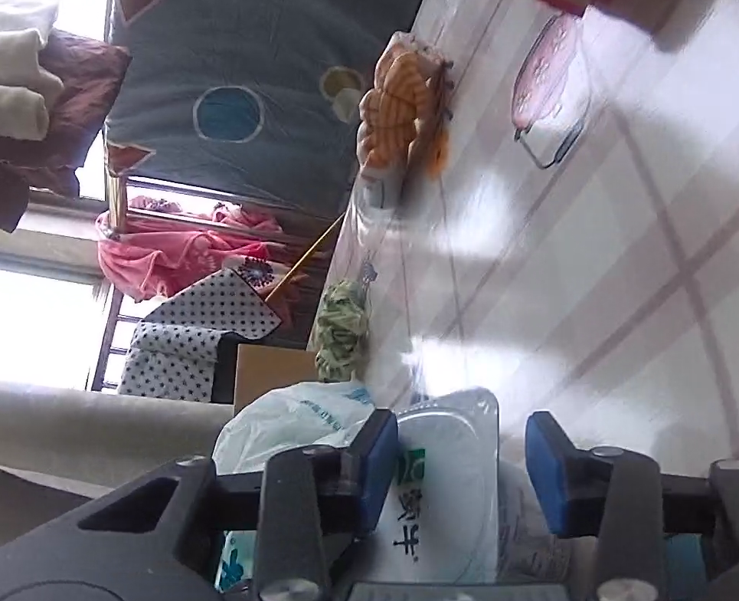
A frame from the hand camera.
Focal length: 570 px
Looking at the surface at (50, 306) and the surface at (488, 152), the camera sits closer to the surface at (488, 152).
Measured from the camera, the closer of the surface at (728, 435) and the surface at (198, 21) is the surface at (728, 435).
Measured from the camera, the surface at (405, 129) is 36 centimeters away.
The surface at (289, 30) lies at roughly 139 centimeters from the camera.
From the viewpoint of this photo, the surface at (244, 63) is 148 centimeters away.
